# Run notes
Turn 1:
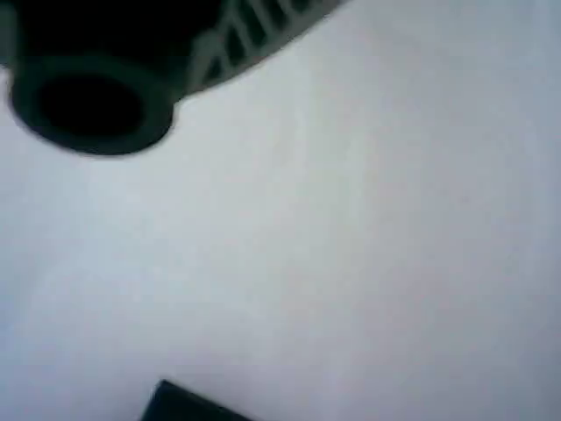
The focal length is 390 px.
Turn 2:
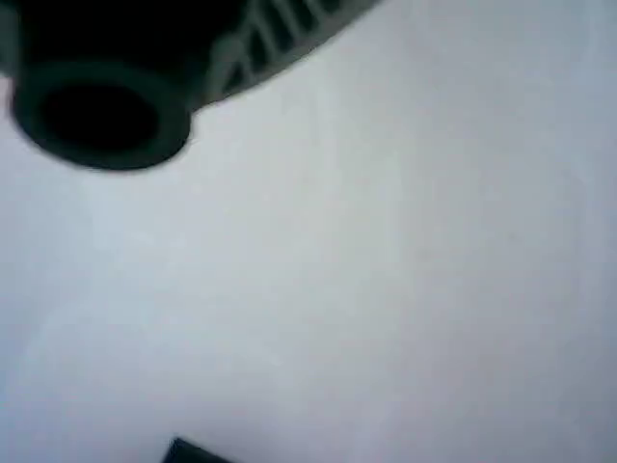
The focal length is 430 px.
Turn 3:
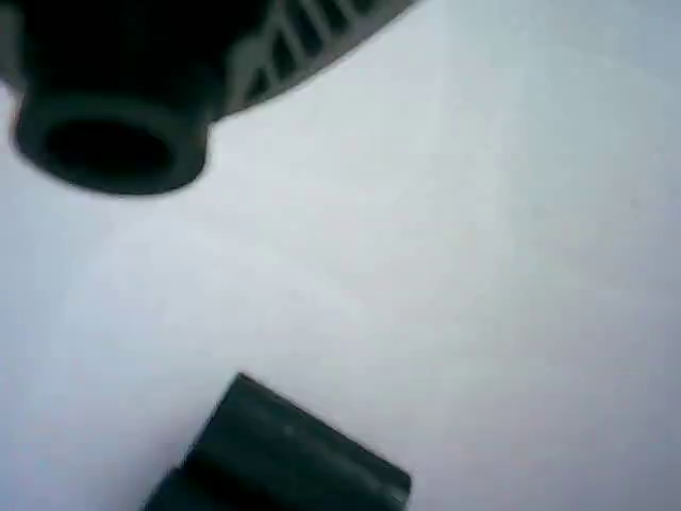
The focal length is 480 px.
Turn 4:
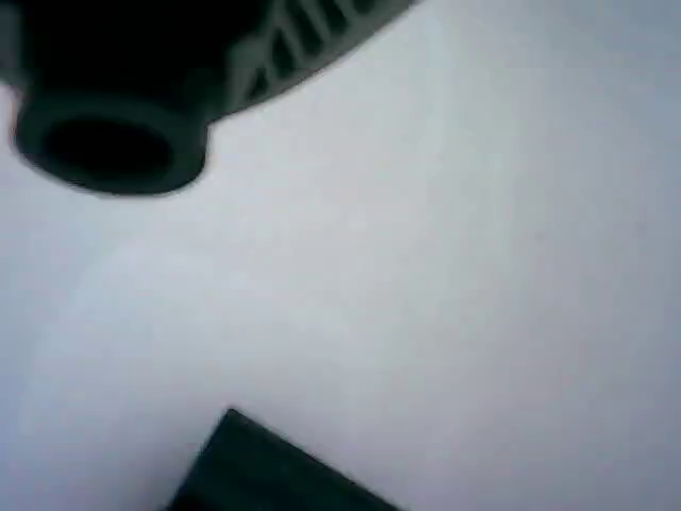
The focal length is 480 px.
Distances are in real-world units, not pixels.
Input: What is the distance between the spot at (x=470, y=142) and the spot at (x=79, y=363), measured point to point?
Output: 19.7cm
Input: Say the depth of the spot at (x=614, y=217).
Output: 20.1cm
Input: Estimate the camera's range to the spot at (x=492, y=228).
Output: 20.2cm
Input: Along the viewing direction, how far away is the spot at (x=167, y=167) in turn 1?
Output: 21.0cm
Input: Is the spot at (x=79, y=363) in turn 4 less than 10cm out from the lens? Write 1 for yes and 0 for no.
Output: 0
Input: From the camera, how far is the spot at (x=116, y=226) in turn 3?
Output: 20.9cm
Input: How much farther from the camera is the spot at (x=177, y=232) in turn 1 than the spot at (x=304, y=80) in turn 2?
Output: 3.0cm
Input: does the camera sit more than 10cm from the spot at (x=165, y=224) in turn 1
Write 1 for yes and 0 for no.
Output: 1
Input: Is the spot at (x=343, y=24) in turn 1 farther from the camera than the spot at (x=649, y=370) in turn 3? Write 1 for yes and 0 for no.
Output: 0
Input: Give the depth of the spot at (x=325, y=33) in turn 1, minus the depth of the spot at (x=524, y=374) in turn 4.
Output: -3.4cm
